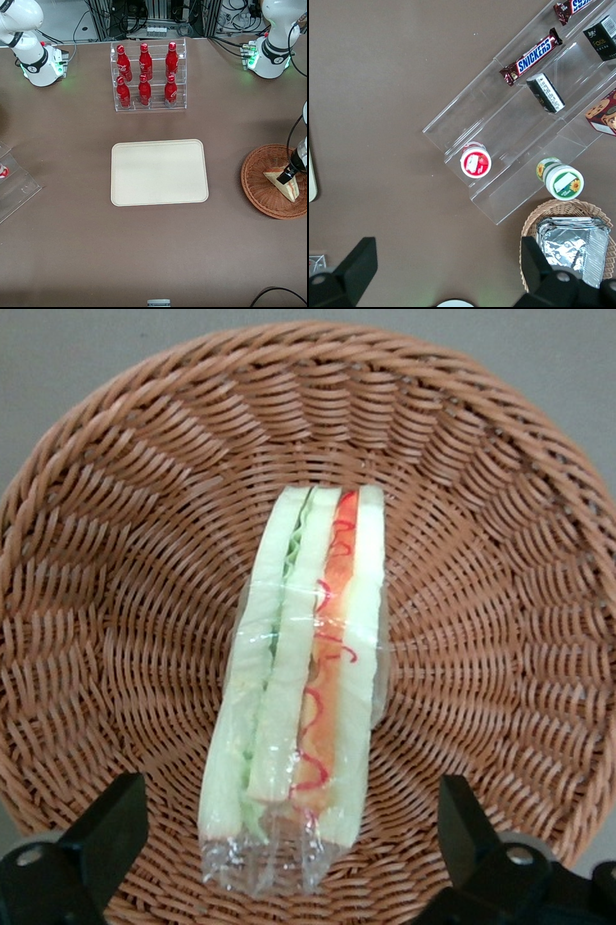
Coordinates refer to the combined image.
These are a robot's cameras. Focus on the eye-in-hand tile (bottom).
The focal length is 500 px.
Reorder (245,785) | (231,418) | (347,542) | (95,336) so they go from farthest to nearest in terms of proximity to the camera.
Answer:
1. (95,336)
2. (231,418)
3. (347,542)
4. (245,785)

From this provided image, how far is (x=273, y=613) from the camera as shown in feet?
0.593

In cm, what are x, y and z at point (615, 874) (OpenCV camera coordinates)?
(6.0, 5.0, 9.3)

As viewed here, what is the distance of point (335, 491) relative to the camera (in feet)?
0.720

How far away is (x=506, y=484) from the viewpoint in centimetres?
21.4

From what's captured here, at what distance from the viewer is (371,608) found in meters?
0.183

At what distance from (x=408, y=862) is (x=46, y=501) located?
0.245m

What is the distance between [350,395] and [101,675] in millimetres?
185

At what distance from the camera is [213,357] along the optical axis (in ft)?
0.636

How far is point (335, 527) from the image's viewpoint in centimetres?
20.4

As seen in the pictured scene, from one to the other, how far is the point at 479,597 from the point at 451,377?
0.103 m

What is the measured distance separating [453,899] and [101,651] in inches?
8.82

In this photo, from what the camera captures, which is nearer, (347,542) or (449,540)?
(347,542)

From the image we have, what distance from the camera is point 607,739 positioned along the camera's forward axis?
208mm

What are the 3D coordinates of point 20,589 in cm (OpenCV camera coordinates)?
(-12.3, -1.2, 22.0)

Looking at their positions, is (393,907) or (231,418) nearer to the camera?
(231,418)

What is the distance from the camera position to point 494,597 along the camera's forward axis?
0.244 metres
